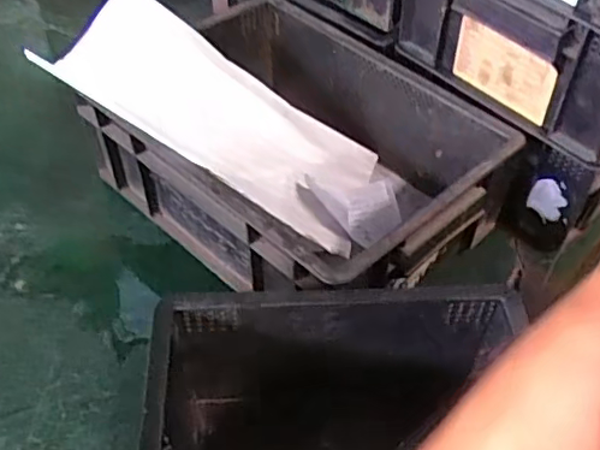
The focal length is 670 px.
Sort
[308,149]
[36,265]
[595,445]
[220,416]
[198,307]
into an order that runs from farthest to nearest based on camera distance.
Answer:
[308,149], [36,265], [220,416], [198,307], [595,445]

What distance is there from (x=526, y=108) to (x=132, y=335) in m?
0.40

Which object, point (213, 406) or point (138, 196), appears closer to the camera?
point (213, 406)

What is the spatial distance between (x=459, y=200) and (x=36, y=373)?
0.36m

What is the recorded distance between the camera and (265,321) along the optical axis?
45.6cm

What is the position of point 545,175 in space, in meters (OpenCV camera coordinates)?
(0.229, -0.047, 0.615)

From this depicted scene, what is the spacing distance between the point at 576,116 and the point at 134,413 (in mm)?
434

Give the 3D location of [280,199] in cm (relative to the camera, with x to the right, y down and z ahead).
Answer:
(-1.7, -2.3, 63.5)

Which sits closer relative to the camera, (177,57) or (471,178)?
(471,178)

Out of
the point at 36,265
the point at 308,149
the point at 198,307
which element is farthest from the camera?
the point at 308,149

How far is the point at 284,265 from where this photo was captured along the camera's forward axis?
0.50m

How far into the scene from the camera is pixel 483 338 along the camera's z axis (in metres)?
0.48

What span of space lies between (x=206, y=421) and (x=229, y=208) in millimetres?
162

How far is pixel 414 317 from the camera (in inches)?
18.18

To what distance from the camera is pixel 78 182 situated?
69.4 cm

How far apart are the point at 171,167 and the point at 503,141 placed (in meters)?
0.29

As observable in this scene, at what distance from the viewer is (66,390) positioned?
1.769ft

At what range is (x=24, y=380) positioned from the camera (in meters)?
0.55

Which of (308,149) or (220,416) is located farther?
(308,149)

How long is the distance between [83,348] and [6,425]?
0.08 metres

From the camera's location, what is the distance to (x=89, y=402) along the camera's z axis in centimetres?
53.1

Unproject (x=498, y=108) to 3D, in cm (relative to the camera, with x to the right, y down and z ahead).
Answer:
(18.3, -10.7, 61.6)

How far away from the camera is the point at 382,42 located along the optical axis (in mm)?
688
